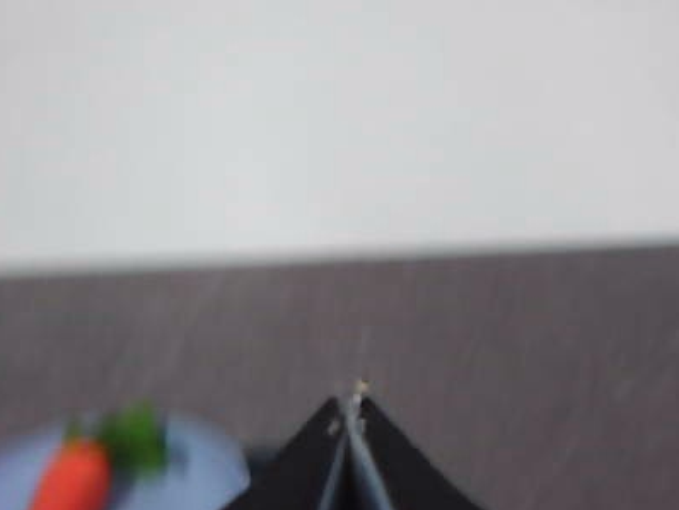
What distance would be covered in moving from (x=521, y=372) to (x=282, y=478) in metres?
0.519

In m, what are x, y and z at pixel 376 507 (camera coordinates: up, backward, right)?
(-0.032, -0.096, 0.005)

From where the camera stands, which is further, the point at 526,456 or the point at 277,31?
the point at 277,31

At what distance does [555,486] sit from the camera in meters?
0.473

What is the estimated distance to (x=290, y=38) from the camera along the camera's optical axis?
75.3 cm

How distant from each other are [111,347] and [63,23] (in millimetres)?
324

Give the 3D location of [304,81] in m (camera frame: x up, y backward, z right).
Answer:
(0.174, -0.770, -0.035)

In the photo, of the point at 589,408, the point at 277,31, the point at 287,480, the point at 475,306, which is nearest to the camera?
the point at 287,480

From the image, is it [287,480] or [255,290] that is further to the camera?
[255,290]

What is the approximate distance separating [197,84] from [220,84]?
0.024 m

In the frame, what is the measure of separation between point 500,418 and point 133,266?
0.457 meters

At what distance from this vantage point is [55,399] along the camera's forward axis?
0.606 meters

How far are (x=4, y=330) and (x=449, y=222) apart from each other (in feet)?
1.498

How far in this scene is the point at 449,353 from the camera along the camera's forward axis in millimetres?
625

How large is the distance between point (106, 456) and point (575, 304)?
16.54 inches

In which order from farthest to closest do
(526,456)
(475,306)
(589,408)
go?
(475,306)
(589,408)
(526,456)

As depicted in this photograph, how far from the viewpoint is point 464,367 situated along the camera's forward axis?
0.605m

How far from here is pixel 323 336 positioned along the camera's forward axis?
665 millimetres

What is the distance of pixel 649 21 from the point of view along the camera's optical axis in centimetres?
72.9

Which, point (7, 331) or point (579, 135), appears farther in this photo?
point (579, 135)

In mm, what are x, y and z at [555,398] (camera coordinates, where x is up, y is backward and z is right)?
(-104, -557, 157)

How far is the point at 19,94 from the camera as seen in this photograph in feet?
2.596

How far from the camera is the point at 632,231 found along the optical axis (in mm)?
816
